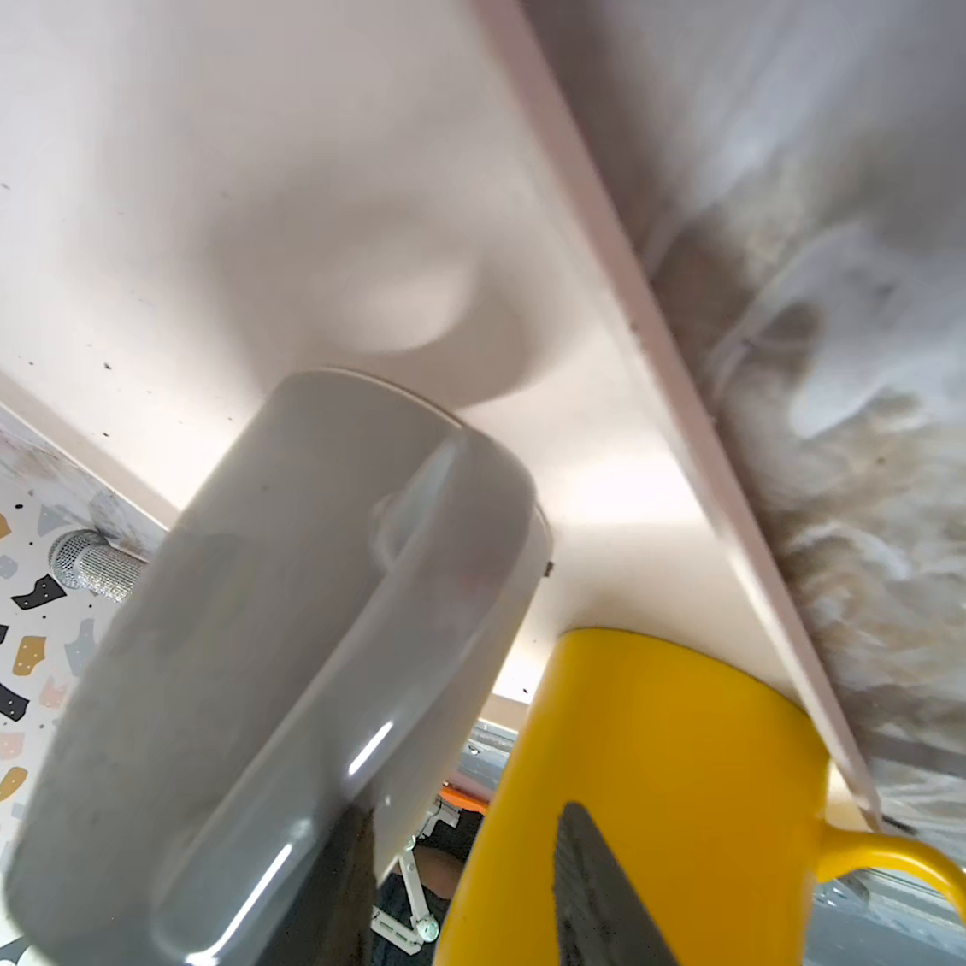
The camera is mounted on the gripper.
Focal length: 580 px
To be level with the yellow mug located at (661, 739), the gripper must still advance 0.038 metres.
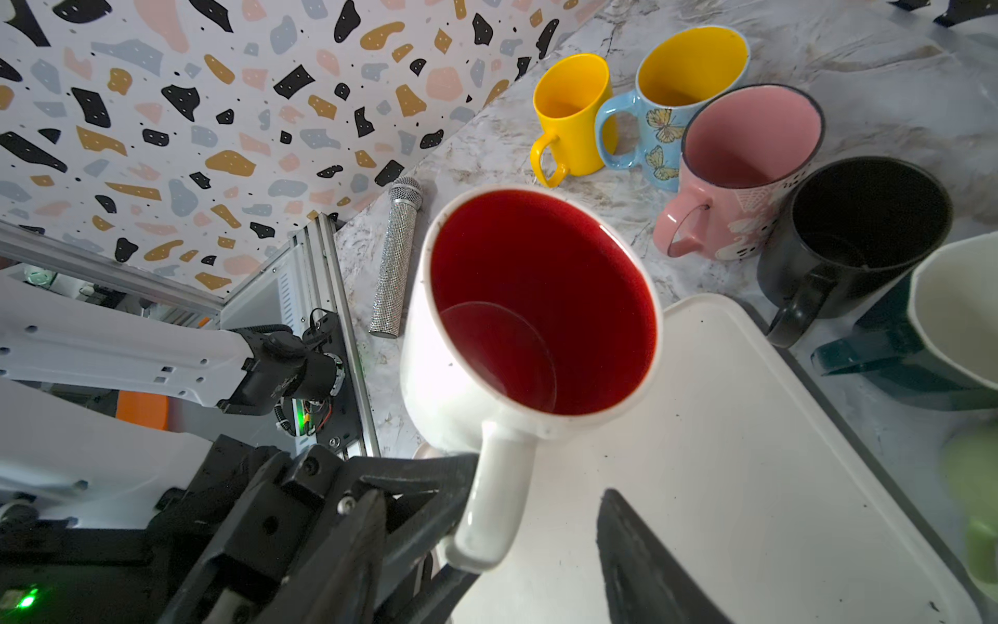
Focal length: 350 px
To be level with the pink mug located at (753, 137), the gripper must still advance 0.259 metres.
